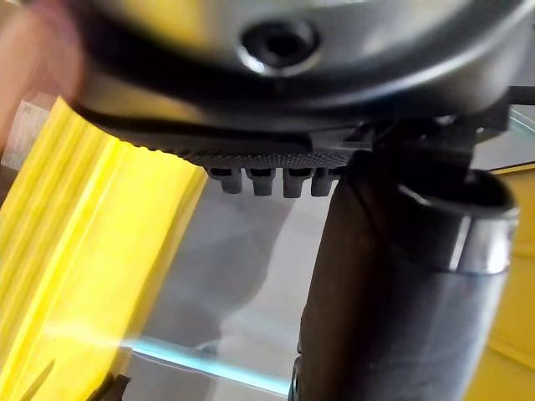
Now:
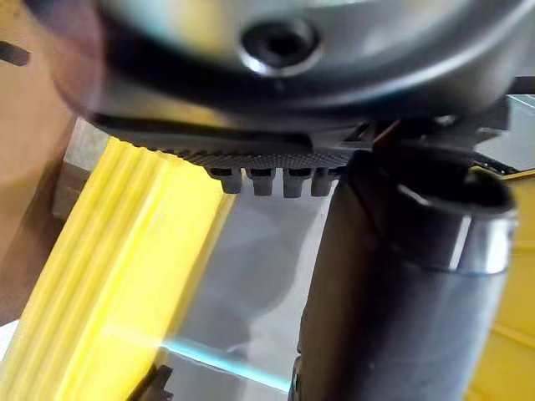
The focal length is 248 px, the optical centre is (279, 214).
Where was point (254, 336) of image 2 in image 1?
[225, 333]
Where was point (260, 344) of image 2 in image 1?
[231, 341]
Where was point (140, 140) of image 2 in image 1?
on the gripper
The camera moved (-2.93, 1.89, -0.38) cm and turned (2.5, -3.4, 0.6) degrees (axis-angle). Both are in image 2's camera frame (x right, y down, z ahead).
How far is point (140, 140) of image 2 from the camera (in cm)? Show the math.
In image 1: it moves with the camera, so can't triangulate
Estimated depth: about 6.2 cm
